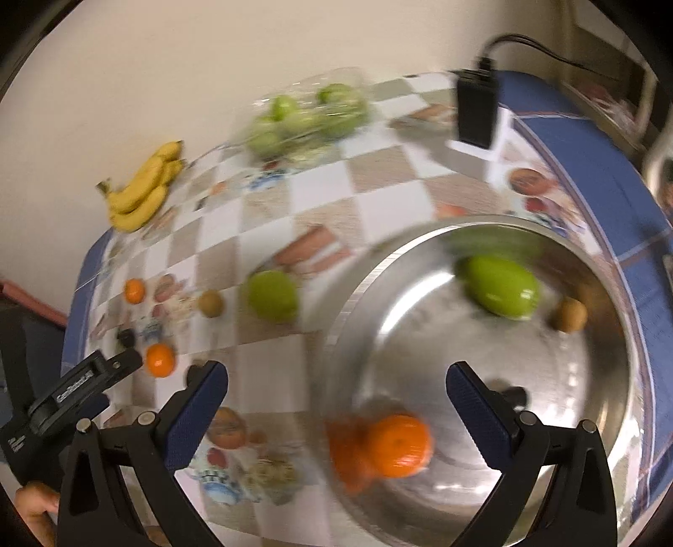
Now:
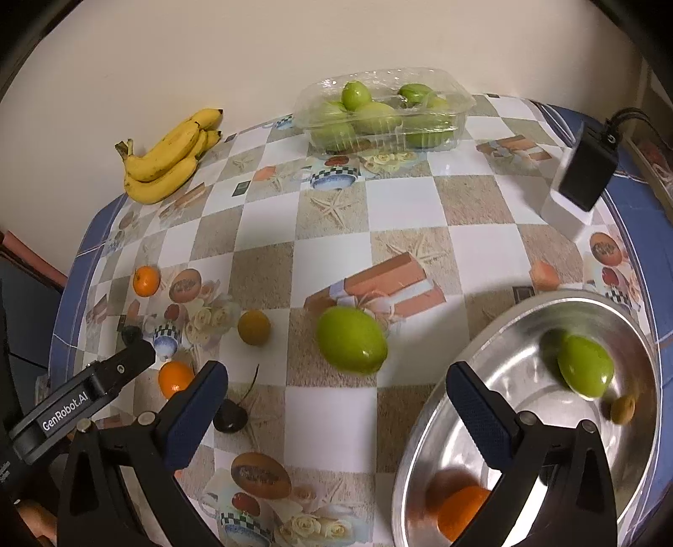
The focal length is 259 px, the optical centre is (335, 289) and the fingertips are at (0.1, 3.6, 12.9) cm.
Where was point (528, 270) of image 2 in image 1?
[434, 214]
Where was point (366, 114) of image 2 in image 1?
[287, 121]
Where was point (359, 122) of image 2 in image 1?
[281, 129]
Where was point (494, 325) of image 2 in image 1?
[380, 259]
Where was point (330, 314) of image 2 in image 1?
[256, 280]
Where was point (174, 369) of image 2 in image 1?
[157, 350]
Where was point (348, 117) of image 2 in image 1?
[273, 127]
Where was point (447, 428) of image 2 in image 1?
[361, 359]
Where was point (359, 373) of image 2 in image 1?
[287, 323]
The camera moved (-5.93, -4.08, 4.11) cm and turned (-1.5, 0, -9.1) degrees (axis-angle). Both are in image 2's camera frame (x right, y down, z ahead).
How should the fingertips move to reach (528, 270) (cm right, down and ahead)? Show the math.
Same point in image 1: (434, 214)
Lens distortion: too large to triangulate
Estimated depth ≈ 16.4 cm
Right of the camera ≈ 15.5 cm
Down from the camera ≈ -1.5 cm
Offset = (right, down, depth) − fingertips = (15.5, -1.5, 16.4) − (0.1, 3.6, 12.9) = (15.4, -5.1, 3.5) cm
Is that point where the fingertips would close? no
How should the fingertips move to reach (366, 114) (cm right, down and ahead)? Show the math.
Same point in image 1: (287, 121)
Lens distortion: too large to triangulate
Estimated depth ≈ 20.5 cm
Right of the camera ≈ 2.9 cm
Down from the camera ≈ -16.7 cm
Offset = (right, down, depth) − fingertips = (2.9, -16.7, 20.5) − (0.1, 3.6, 12.9) = (2.8, -20.3, 7.6) cm
Is that point where the fingertips would close? no
